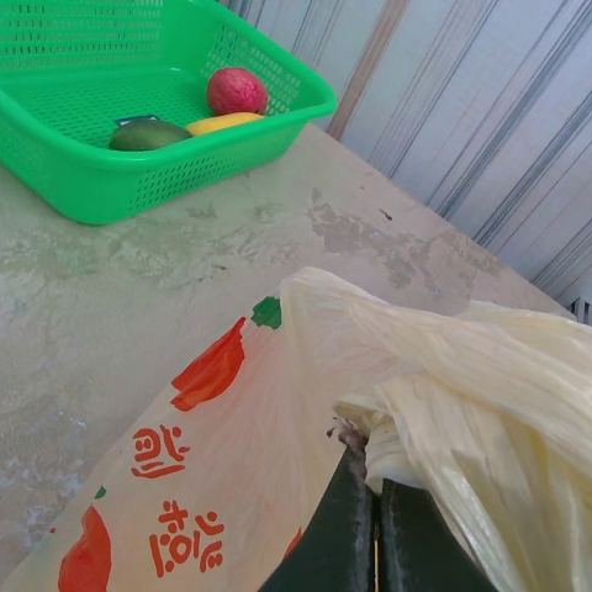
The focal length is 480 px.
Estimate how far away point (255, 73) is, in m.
0.612
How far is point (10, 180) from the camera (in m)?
0.391
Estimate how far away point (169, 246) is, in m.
0.425
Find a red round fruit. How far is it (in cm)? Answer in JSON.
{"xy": [237, 91], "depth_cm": 56.1}
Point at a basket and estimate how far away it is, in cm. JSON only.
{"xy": [67, 67], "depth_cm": 50.9}
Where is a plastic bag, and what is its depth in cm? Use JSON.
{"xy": [546, 443], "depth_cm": 9.3}
